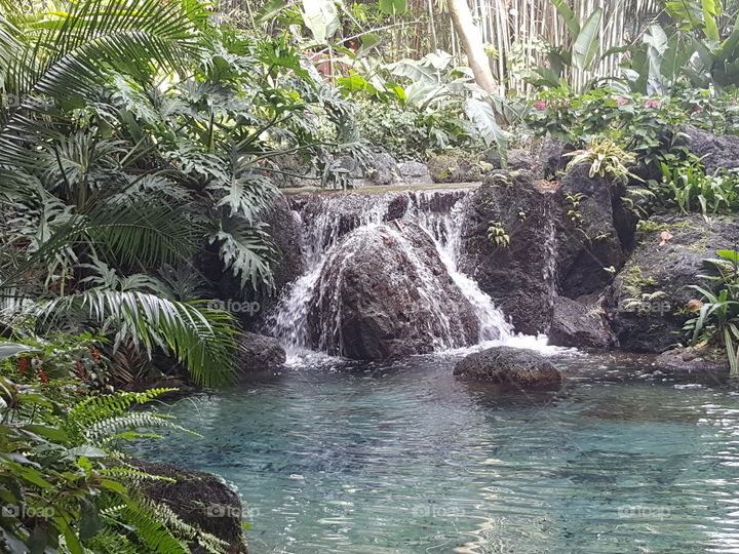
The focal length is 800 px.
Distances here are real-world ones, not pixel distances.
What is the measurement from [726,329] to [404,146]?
6.56m

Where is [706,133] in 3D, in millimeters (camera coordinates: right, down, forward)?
(4771, -2028, 11046)

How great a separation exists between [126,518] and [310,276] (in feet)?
25.0

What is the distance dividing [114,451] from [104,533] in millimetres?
459

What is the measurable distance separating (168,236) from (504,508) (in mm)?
2506

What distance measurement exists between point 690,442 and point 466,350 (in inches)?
166

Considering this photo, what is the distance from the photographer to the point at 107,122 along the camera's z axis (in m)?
8.11

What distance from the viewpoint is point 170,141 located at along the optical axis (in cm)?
837

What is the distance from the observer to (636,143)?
10.8m

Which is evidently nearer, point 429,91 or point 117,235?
point 117,235

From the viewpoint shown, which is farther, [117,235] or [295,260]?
[295,260]

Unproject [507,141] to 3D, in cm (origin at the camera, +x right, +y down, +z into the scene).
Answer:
(228, -225, 1309)

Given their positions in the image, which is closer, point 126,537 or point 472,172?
point 126,537

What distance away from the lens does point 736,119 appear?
12176 mm

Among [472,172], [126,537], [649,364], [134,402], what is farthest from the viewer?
[472,172]

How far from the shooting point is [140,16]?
14.0 ft

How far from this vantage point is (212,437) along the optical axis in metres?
5.78

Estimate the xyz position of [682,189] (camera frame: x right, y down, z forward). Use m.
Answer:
(4.13, -1.16, 10.34)

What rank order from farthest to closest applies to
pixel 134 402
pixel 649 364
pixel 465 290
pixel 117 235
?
pixel 465 290
pixel 649 364
pixel 134 402
pixel 117 235

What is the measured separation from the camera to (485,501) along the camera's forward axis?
13.6 ft

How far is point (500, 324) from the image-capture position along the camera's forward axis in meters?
9.88

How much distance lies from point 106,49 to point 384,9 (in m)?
10.3

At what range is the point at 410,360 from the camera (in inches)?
343
